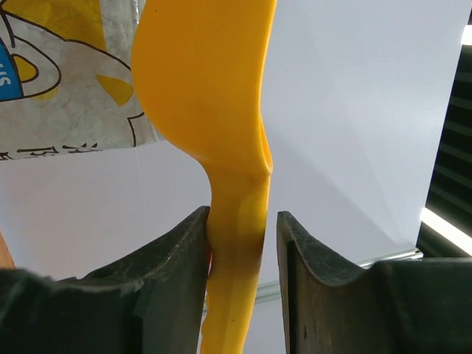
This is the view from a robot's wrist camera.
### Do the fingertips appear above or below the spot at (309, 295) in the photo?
above

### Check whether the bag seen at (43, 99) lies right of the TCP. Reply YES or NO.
NO

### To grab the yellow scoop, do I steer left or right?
left

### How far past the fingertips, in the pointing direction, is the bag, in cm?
8.1 centimeters

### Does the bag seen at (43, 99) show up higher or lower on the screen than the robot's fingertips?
higher

